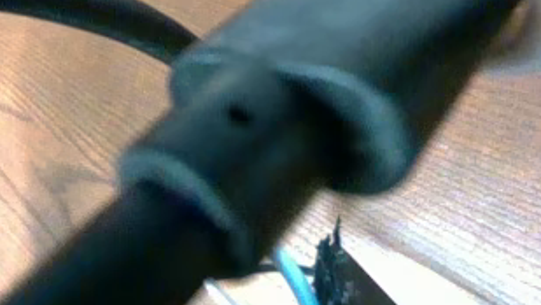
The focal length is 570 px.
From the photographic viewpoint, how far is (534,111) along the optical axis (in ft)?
0.981

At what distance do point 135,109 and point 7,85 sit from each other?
202 millimetres

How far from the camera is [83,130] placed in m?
0.494

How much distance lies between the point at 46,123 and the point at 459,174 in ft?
1.247

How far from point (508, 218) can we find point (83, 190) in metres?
0.337

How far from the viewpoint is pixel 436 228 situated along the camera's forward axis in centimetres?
32.1

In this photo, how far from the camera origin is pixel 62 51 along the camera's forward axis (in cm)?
52.5

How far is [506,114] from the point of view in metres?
0.307

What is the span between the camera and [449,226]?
318 mm

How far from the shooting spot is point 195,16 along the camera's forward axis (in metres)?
0.433

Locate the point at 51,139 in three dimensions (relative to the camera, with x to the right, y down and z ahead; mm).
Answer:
(-206, -12, 519)

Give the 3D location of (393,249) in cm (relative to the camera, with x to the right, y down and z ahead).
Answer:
(6.8, 5.4, 33.4)

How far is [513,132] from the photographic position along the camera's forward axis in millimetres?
304

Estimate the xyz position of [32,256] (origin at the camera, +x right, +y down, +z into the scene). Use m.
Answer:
(-0.221, 0.097, 0.518)

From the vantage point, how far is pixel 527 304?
0.295 meters
